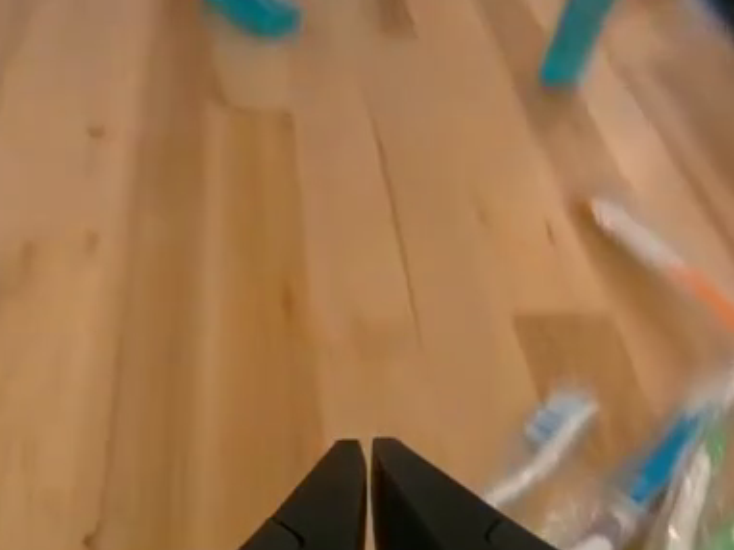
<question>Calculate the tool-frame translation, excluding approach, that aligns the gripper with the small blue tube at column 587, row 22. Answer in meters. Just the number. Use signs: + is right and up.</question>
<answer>[+0.142, +0.109]</answer>
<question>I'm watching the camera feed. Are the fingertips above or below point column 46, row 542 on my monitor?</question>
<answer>above</answer>
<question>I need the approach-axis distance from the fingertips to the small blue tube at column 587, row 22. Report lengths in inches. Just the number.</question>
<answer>11.6</answer>
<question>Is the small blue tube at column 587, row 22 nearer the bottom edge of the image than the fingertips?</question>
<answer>no</answer>
